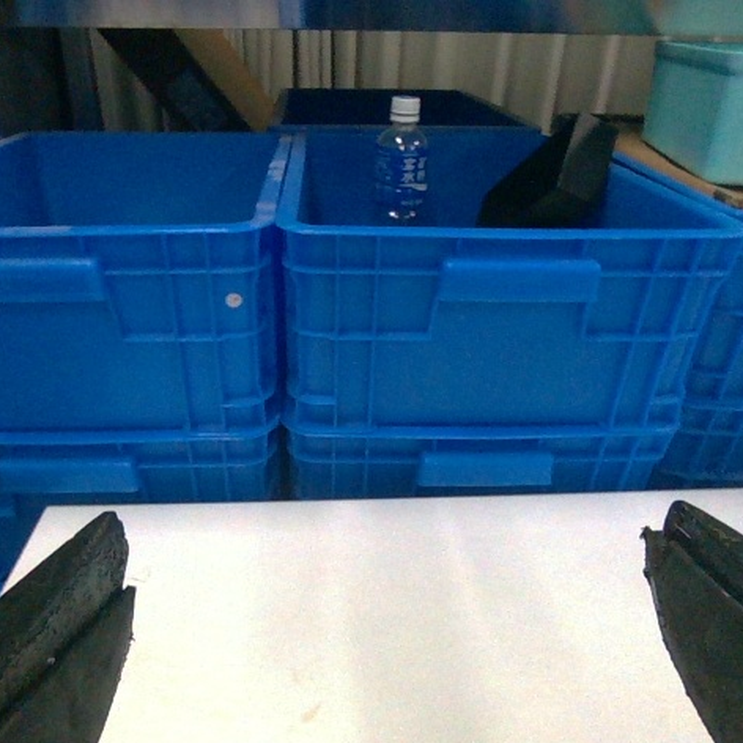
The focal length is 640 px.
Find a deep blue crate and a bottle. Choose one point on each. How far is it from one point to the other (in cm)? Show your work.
Deep blue crate: pixel (43, 282), depth: about 39.1 cm
Bottle: pixel (399, 166), depth: about 68.7 cm
Offset in the image plane: about 30.5 cm
Depth offset = 68.7 - 39.1 = 29.6 cm
Straight-line distance = sqrt(offset in the image plane^2 + depth offset^2) = sqrt(30.5^2 + 29.6^2) = 42.5 cm
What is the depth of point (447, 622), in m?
0.398
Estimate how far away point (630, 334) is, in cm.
44.7
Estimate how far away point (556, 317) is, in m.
0.436
